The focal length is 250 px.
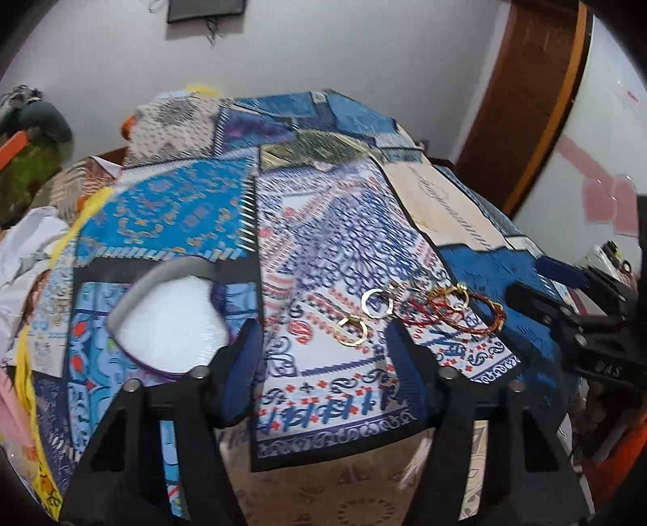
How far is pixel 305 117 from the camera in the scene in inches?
25.35

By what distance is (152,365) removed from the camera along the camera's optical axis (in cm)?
11.7

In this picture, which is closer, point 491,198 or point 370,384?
point 370,384

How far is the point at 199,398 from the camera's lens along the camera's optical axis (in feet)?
0.200

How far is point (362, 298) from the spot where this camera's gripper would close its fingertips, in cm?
4.9

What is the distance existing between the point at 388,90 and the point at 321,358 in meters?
1.787

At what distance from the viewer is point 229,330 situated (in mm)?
147

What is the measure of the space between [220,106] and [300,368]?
65.1 centimetres

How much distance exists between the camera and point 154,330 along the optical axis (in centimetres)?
14.1

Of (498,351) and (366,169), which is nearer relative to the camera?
(498,351)

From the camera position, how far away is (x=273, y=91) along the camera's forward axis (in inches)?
46.41

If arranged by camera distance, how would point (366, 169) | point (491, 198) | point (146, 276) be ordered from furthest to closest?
point (491, 198), point (366, 169), point (146, 276)

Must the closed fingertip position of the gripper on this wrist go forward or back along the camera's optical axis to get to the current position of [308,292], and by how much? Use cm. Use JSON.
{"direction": "forward", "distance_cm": 3.8}

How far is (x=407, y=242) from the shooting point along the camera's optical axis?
220 mm

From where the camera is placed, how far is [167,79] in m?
0.865

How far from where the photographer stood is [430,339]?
149 millimetres

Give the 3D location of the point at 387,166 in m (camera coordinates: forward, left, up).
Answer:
(0.376, -0.104, 0.155)

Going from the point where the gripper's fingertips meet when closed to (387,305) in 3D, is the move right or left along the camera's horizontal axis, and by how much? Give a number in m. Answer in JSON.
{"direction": "right", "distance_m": 0.044}

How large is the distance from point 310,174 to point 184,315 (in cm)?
24.0

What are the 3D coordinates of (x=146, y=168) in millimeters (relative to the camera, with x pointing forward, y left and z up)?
(406, 380, 199)

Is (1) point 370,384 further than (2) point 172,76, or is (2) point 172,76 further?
(2) point 172,76

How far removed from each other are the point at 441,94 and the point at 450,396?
2.127 meters

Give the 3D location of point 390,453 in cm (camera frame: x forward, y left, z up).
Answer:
(9.0, -3.2, -9.2)

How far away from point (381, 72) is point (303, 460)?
179.5 cm

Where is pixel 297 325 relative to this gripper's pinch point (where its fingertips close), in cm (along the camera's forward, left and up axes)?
(2.1, 1.6, -0.6)

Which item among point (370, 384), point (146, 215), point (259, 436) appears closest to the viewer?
point (259, 436)

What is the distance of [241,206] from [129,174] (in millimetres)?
375
